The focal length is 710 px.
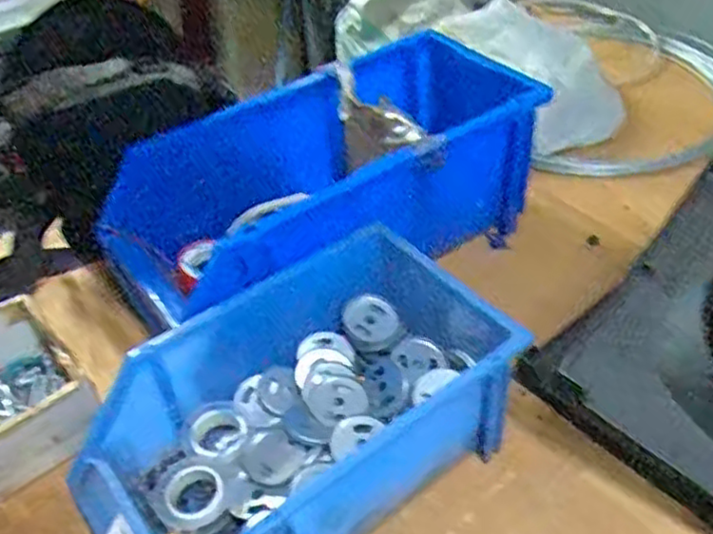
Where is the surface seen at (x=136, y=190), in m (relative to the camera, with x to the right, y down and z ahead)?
(-0.221, -0.077, 0.711)

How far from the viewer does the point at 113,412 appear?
1.866 ft

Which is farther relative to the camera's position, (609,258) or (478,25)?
(478,25)

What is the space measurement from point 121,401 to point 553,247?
0.489 metres

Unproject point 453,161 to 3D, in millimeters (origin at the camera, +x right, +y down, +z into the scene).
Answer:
(95, -103, 687)

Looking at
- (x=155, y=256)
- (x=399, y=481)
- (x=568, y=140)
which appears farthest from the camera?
(x=568, y=140)

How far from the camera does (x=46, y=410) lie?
1.927 ft

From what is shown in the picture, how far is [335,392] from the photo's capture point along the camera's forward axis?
63.1 cm

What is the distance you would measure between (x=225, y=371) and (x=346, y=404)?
0.110m

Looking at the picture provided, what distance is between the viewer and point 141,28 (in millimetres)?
813

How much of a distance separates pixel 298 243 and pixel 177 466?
0.210m

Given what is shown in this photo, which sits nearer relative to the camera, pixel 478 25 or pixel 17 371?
pixel 17 371

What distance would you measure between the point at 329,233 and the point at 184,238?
0.230 meters

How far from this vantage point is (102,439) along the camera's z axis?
57.1 cm

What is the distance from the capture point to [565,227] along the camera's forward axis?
0.826 metres

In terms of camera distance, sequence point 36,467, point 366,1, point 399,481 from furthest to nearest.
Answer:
point 366,1 > point 36,467 > point 399,481

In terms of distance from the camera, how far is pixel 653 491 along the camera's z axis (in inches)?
22.69

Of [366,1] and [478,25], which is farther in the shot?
[366,1]

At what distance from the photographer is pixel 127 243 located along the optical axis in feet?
2.481

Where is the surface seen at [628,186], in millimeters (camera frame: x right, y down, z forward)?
(339, -100, 882)

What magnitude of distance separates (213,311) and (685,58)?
865 mm

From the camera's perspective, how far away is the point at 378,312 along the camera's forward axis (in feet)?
2.225

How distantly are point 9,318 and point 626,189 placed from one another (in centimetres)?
71.1
